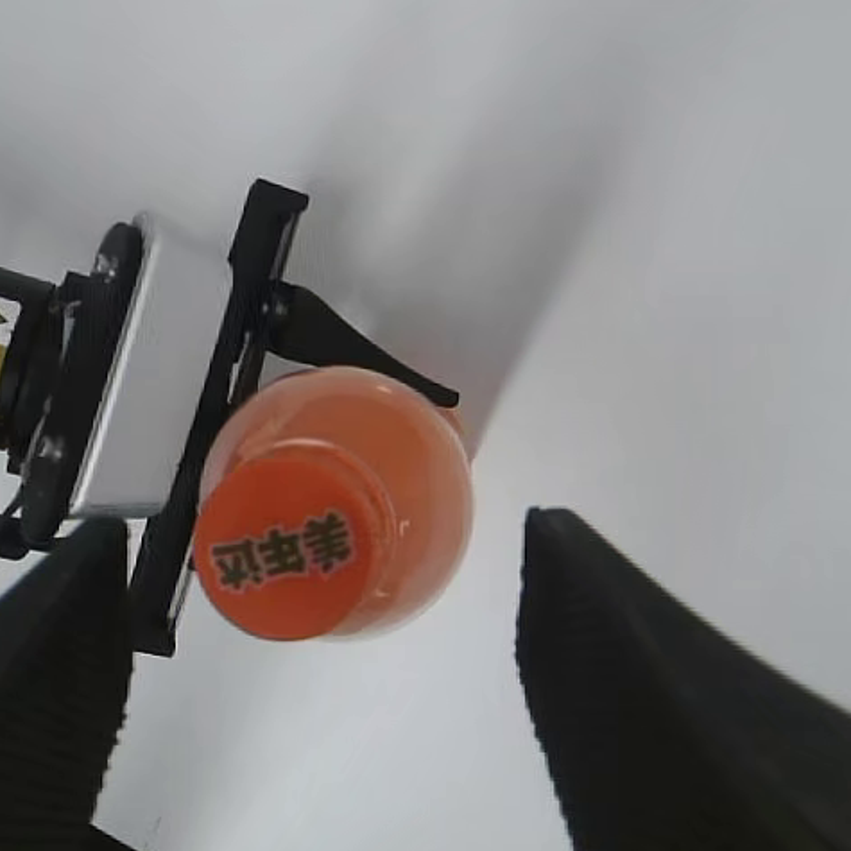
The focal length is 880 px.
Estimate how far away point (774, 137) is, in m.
0.348
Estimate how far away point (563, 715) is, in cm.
10.3
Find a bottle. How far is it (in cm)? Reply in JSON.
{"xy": [334, 527], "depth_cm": 13.4}
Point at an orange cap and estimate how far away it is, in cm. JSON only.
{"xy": [289, 529], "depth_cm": 13.4}
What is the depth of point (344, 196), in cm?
37.6
